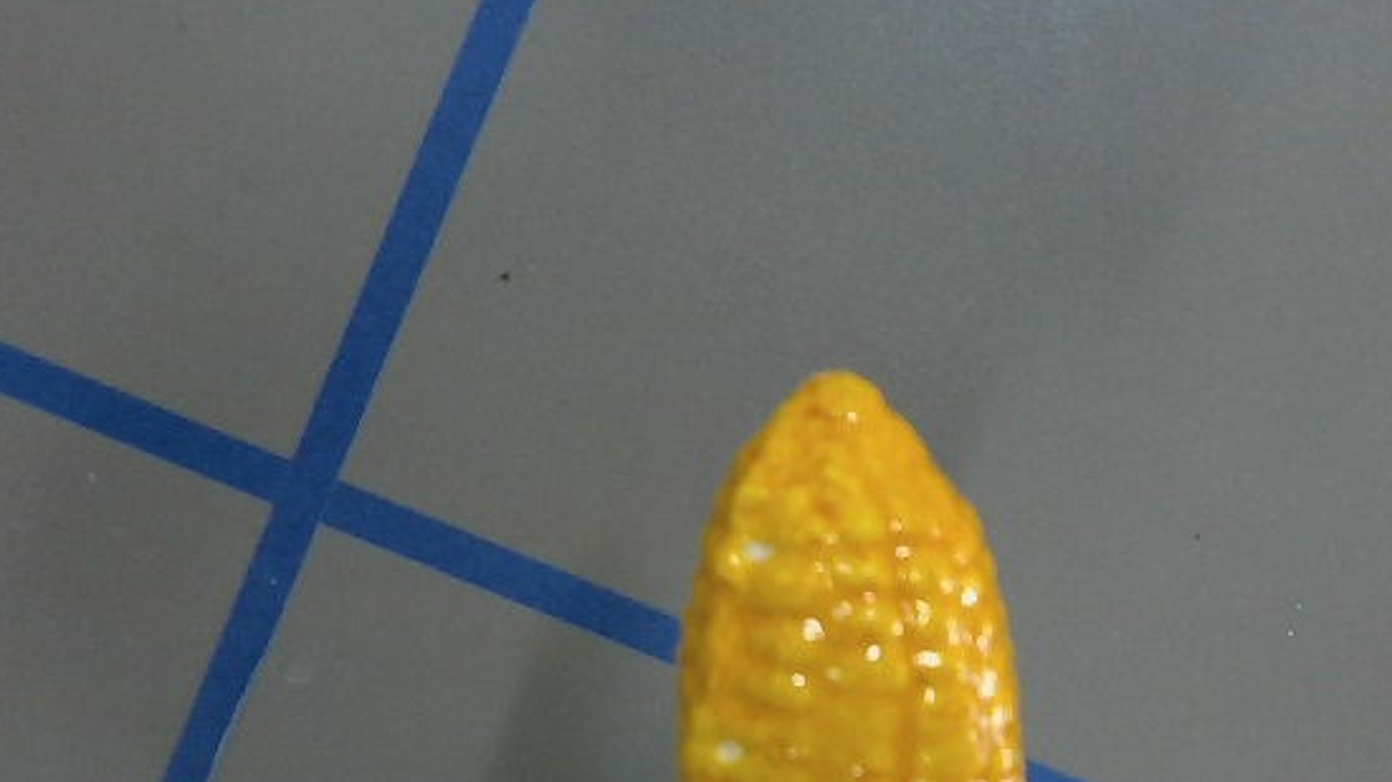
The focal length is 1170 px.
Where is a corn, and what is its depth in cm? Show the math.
Location: (854, 768)
Edges: (682, 695), (1016, 695)
Apparent size = 1016 - 682 = 334 px
Real size: about 3.8 cm
Distance from the camera = focal length * real size / apparent size = 1170 * 3.8 / 334 = 13.3 cm
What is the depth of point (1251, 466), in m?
0.250
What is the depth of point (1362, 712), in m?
0.255
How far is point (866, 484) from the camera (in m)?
0.135
